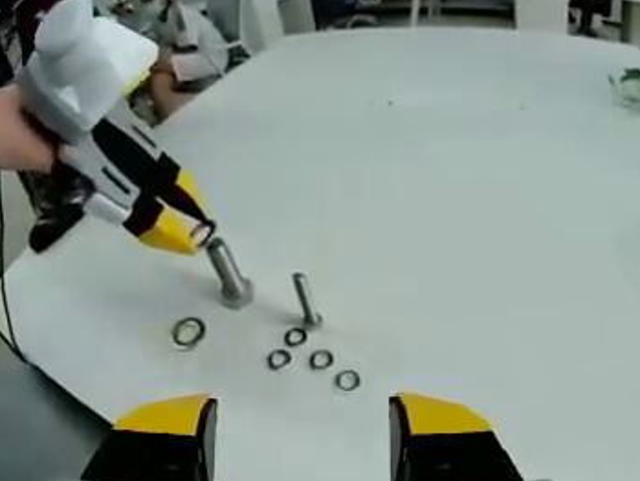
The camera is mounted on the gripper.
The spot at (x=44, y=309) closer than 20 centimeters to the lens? No
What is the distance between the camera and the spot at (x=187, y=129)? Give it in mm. About 709 millimeters
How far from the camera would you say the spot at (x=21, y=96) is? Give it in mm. About 188 millimeters
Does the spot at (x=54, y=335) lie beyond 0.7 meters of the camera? No
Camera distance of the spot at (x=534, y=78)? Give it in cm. About 62.0 centimeters
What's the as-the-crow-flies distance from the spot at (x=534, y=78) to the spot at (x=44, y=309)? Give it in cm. About 88.9 centimeters
